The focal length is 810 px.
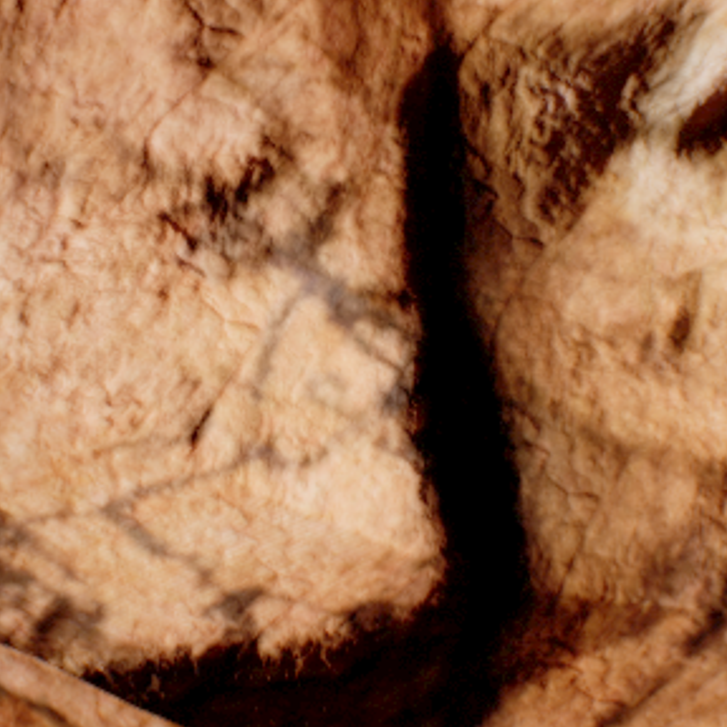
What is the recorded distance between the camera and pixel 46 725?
8.81 ft

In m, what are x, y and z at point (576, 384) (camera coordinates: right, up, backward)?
(0.68, -0.06, -2.76)

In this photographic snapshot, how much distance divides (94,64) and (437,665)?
210 centimetres

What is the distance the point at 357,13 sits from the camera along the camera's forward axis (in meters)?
2.34

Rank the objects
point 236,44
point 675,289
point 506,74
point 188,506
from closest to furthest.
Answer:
point 236,44
point 188,506
point 506,74
point 675,289

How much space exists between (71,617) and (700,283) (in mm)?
2361

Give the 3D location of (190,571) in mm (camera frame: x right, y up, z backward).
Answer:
(-543, -628, -2512)

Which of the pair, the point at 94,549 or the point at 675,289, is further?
the point at 675,289

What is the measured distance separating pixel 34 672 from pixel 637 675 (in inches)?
81.1

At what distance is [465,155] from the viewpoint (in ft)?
8.49

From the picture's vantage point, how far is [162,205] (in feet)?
7.23

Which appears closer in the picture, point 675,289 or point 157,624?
point 157,624

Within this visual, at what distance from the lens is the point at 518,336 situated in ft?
8.74

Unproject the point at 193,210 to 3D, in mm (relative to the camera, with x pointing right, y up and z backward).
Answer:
(-492, 439, -2228)

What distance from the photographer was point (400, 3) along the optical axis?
8.01ft

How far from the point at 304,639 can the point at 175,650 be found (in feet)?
1.43

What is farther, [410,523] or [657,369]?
[657,369]

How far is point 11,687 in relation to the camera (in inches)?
108

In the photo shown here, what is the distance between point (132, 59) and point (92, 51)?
0.11 metres

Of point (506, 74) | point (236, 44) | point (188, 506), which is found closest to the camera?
point (236, 44)

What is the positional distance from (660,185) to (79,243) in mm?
1897

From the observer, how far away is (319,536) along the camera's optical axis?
7.93ft

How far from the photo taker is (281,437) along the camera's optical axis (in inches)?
91.9
